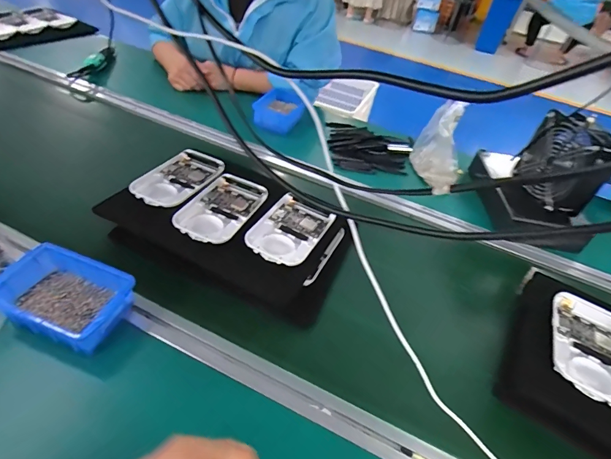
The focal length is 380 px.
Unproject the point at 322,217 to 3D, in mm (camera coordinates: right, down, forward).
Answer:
(26, -20, 637)

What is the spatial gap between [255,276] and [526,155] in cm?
59.1

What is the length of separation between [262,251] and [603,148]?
558 millimetres

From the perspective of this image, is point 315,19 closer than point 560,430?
No

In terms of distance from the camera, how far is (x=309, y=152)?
1.017 metres

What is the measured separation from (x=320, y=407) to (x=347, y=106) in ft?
5.683

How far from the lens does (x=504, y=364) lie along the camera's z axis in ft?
1.710

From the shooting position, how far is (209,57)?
40.85 inches

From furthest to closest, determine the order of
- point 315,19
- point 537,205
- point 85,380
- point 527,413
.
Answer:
point 315,19 → point 537,205 → point 527,413 → point 85,380

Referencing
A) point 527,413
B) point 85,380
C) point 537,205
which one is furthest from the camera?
point 537,205

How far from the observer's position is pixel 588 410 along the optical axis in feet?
1.521

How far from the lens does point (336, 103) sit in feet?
6.273

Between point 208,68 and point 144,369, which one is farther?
point 208,68

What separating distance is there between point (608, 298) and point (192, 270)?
0.705 metres

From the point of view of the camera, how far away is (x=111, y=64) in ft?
3.321

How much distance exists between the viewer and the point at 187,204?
58.7 centimetres

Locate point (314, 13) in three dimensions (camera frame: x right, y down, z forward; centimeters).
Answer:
(2.0, -55.4, 97.9)

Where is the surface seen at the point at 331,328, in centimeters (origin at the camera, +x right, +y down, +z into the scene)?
(3.6, 13.8, 53.3)

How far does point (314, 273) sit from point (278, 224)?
98 mm

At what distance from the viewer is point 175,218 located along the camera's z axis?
556 millimetres

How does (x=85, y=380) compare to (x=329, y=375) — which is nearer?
(x=85, y=380)

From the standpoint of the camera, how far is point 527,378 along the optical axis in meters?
0.490

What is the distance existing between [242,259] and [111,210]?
0.225 metres
